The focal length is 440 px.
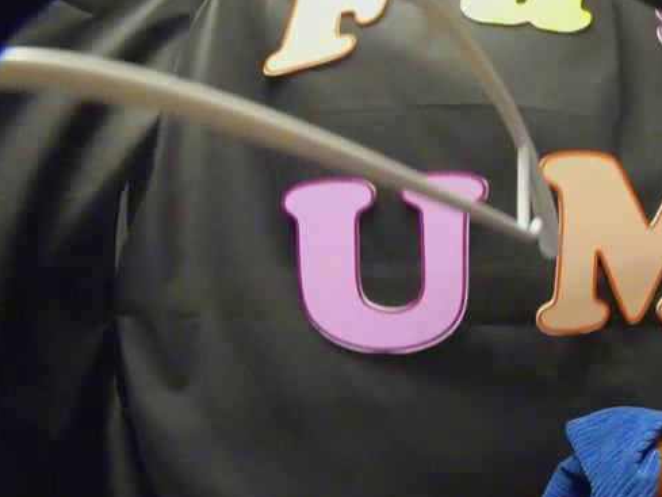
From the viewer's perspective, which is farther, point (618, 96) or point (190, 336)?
point (190, 336)

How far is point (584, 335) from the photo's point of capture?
54.6 cm

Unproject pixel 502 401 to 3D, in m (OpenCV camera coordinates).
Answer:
(0.254, 0.266, 0.581)

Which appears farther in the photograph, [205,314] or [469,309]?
[205,314]

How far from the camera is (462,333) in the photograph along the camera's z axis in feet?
1.970

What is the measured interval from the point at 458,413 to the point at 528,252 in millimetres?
303

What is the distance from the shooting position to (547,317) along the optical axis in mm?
547

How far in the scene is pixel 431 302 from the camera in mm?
613

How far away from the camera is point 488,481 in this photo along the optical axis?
584mm

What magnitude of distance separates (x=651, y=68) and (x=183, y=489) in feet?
3.921

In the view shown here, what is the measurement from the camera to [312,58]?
2.153ft

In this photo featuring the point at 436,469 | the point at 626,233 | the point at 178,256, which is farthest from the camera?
the point at 178,256

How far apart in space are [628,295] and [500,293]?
0.634ft

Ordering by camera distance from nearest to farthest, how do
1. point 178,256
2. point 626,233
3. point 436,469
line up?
point 626,233
point 436,469
point 178,256

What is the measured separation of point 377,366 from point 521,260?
283 millimetres

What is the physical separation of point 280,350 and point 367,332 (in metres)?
0.147

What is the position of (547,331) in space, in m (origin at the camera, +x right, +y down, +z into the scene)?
(0.311, 0.134, 0.556)

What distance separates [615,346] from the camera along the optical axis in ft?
1.747

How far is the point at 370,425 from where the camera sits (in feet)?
2.089

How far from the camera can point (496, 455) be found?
0.582 metres

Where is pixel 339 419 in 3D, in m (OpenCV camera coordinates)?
(-0.003, 0.300, 0.649)

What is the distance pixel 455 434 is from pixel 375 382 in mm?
159
